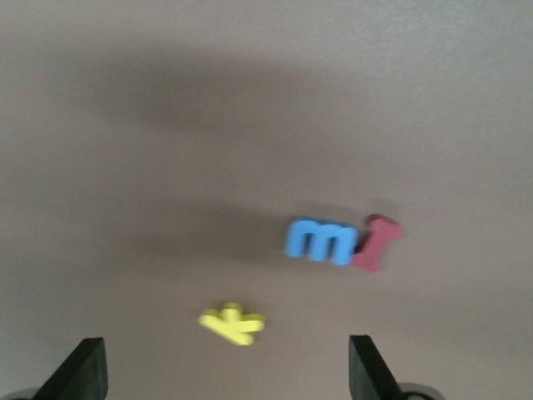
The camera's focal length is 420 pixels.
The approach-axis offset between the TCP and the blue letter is 6.8 cm.
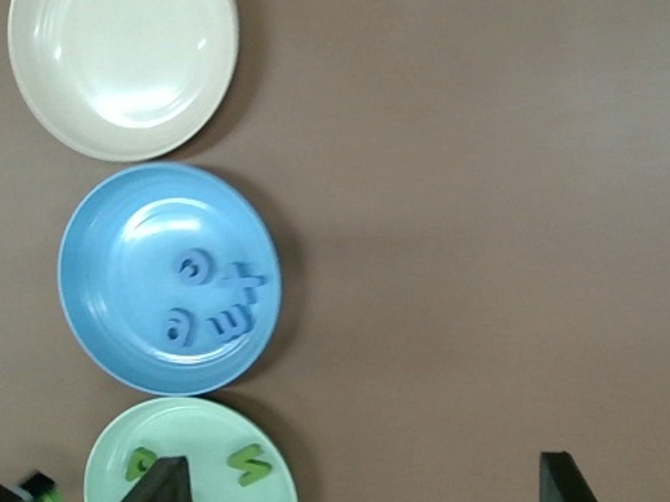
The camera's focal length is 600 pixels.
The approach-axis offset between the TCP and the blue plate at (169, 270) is 34.6 cm.
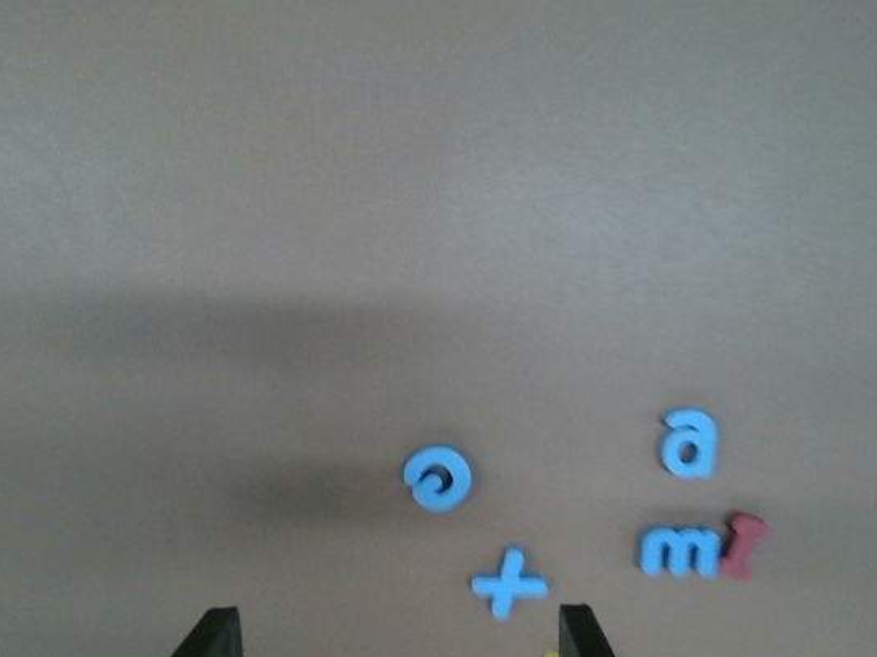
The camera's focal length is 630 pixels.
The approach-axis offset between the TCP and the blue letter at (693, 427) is 14.1 cm.
